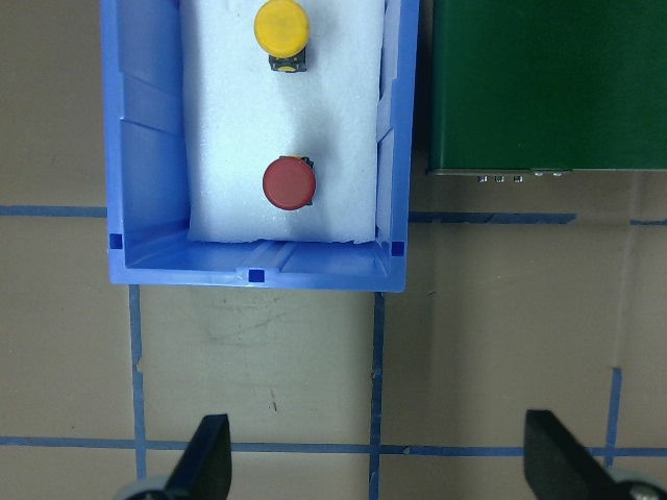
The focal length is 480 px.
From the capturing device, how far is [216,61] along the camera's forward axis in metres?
0.41

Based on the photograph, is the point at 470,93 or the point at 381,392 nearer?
the point at 470,93

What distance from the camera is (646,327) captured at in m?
0.47

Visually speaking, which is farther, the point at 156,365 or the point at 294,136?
the point at 156,365

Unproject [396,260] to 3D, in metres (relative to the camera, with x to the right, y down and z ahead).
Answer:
(0.040, 0.006, 0.324)

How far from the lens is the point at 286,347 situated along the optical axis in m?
0.48

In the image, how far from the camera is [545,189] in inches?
17.87

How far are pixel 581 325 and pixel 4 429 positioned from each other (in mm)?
590

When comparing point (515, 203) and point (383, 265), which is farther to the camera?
point (515, 203)

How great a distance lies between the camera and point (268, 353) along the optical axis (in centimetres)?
47.8

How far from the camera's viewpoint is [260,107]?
1.355 ft

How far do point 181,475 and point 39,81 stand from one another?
457 mm

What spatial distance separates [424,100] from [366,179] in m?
0.09

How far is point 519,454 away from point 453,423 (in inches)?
3.01

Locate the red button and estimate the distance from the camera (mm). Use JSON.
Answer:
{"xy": [289, 182], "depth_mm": 343}

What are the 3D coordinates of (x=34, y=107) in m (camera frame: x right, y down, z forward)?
(-0.279, -0.134, 0.446)

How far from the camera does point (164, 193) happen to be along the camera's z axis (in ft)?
1.27

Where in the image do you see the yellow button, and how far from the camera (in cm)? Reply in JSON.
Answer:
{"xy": [280, 27], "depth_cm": 33.1}

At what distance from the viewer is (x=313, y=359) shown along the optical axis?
479mm
